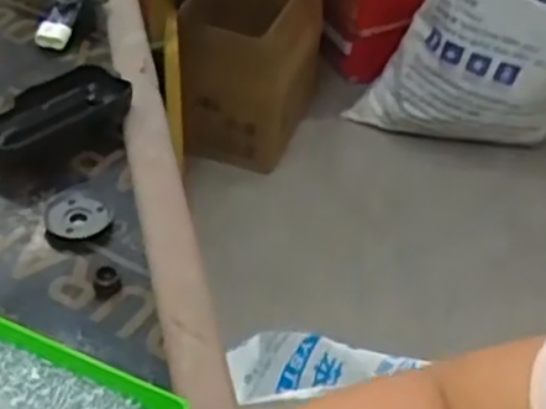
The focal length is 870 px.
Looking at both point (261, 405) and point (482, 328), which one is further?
point (482, 328)

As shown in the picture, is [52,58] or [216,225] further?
[216,225]

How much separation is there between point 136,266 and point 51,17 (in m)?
0.285

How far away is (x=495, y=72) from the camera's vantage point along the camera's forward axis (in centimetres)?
191.2

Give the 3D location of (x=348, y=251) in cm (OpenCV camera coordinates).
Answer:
(15.7, 9.9, 184.2)

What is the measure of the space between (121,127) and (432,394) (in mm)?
363

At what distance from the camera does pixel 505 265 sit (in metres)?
1.877

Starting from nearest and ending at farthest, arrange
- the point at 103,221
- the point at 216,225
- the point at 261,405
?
the point at 103,221 → the point at 261,405 → the point at 216,225

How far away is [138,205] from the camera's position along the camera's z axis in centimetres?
55.0

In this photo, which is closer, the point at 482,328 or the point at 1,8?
the point at 1,8

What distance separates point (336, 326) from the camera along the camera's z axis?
5.906ft

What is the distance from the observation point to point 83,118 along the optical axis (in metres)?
0.602

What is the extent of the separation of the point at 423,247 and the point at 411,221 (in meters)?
0.072

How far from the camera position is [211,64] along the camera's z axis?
5.702 ft

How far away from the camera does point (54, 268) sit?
0.502 m

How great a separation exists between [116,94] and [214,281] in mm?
1139

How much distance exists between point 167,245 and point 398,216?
1449 millimetres

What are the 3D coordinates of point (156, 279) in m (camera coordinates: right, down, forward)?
(-0.068, 0.044, 0.503)

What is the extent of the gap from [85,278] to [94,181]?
3.70 inches

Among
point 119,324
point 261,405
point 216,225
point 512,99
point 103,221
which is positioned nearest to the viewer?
point 119,324

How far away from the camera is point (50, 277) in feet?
1.631

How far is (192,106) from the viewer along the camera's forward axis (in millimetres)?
1807

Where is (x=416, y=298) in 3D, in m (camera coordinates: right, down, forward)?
(0.291, 0.193, 1.807)
